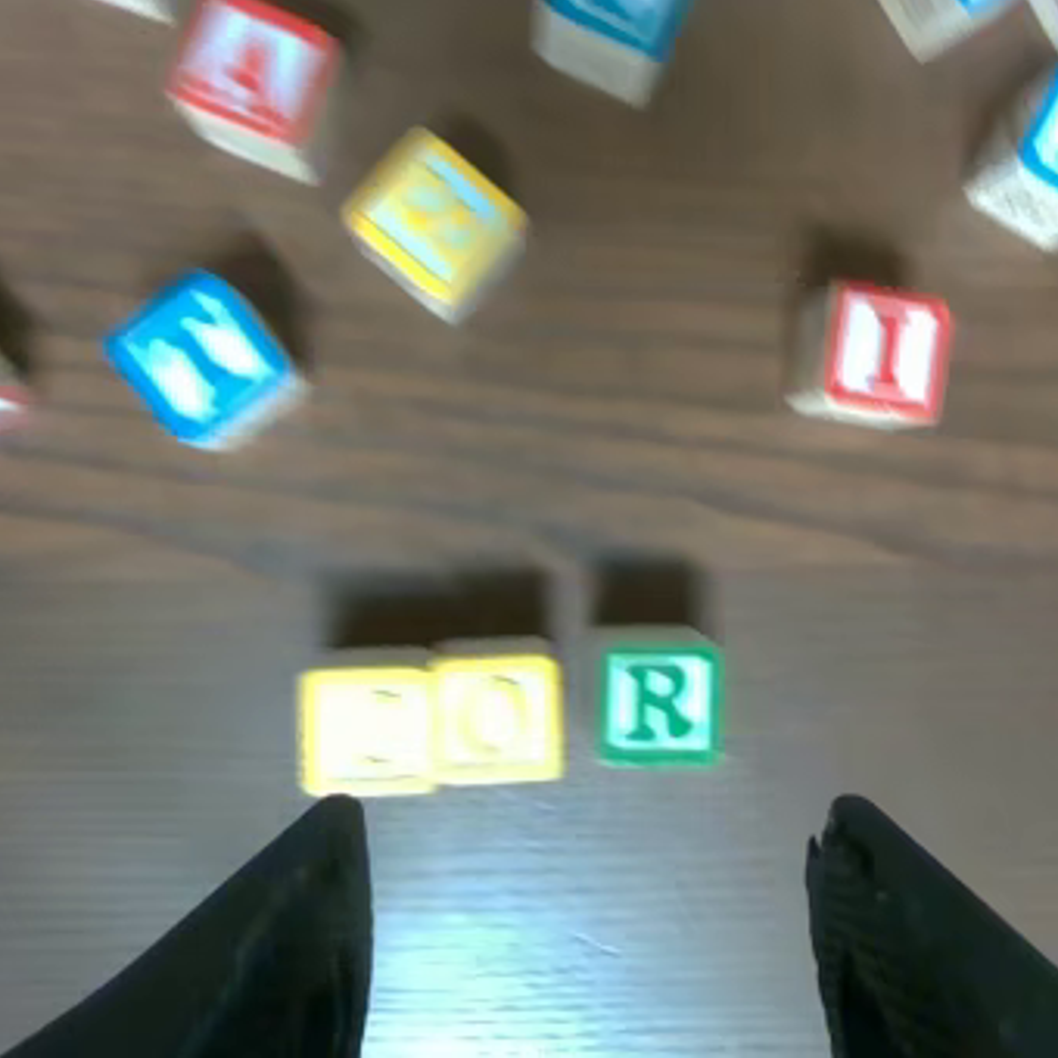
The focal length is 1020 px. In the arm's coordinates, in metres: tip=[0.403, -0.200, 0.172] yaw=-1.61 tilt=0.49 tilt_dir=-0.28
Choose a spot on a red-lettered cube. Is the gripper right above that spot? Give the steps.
Red-lettered cube: pixel (875, 331)
Going straight down, the gripper lands at: (497, 647)
Offset right in the picture ~ 0.093 m
Offset up in the picture ~ 0.079 m
Picture right, in the arm's axes = (cos(yaw), sin(yaw)) = (cos(-1.61), sin(-1.61)) = (-0.039, -0.999)
Picture up, in the arm's axes = (-sin(yaw), cos(yaw)) = (0.999, -0.039)
Move = offset right * picture right + offset up * picture up = 0.093 * (-0.039, -0.999) + 0.079 * (0.999, -0.039) = (0.075, -0.096) m
Target = tip + move = (0.403, -0.200) + (0.075, -0.096) = (0.478, -0.296) m
Distance to move = sqrt(0.075**2 + (-0.096)**2) = 0.122 m
Lined up (within 0.02 m)? 0.122 >= 0.02, so no
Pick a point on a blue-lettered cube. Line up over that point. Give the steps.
Blue-lettered cube: pixel (197, 356)
Going straight down, the gripper lands at: (497, 647)
Offset right in the picture ~ -0.071 m
Offset up in the picture ~ 0.069 m
Picture right, in the arm's axes = (cos(yaw), sin(yaw)) = (cos(-1.61), sin(-1.61)) = (-0.039, -0.999)
Picture up, in the arm's axes = (-sin(yaw), cos(yaw)) = (0.999, -0.039)
Move = offset right * picture right + offset up * picture up = -0.071 * (-0.039, -0.999) + 0.069 * (0.999, -0.039) = (0.072, 0.068) m
Target = tip + move = (0.403, -0.200) + (0.072, 0.068) = (0.475, -0.132) m
Distance to move = sqrt(0.072**2 + 0.068**2) = 0.099 m
Lined up before moving (within 0.02 m)? 0.099 >= 0.02, so no
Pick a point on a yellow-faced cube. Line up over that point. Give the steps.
Yellow-faced cube: pixel (434, 222)
Going straight down, the gripper lands at: (497, 647)
Offset right in the picture ~ -0.016 m
Offset up in the picture ~ 0.102 m
Picture right, in the arm's axes = (cos(yaw), sin(yaw)) = (cos(-1.61), sin(-1.61)) = (-0.039, -0.999)
Picture up, in the arm's axes = (-sin(yaw), cos(yaw)) = (0.999, -0.039)
Move = offset right * picture right + offset up * picture up = -0.016 * (-0.039, -0.999) + 0.102 * (0.999, -0.039) = (0.103, 0.012) m
Target = tip + move = (0.403, -0.200) + (0.103, 0.012) = (0.506, -0.188) m
Distance to move = sqrt(0.103**2 + 0.012**2) = 0.104 m
Lined up before moving (within 0.02 m)? 0.104 >= 0.02, so no
